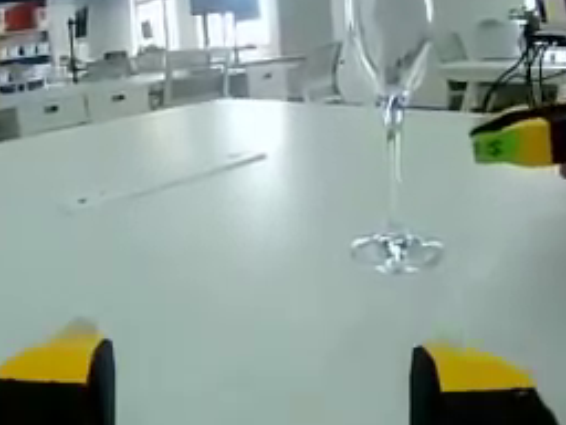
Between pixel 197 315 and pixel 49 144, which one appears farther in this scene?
pixel 49 144

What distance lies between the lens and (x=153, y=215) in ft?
1.564

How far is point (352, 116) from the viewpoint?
916mm

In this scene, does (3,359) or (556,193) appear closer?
(3,359)

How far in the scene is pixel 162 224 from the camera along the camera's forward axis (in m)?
0.456

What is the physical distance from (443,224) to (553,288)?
139 mm

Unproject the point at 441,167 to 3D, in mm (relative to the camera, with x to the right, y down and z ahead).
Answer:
(196, -50, 556)

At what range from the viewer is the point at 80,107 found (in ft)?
7.868

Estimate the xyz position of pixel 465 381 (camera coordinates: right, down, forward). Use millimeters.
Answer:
(40, 38, 93)

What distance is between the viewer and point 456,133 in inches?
28.04

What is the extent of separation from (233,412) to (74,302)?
16.4 cm

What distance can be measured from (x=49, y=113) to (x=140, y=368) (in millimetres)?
2418

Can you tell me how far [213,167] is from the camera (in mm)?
640

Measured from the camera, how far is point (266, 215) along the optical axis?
463 mm

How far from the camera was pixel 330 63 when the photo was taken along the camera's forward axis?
3825mm

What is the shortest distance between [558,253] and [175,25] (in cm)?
523.7

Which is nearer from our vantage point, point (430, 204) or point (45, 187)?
point (430, 204)

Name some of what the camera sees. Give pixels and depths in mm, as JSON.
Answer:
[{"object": "white counter", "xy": [175, 308], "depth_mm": 311}]
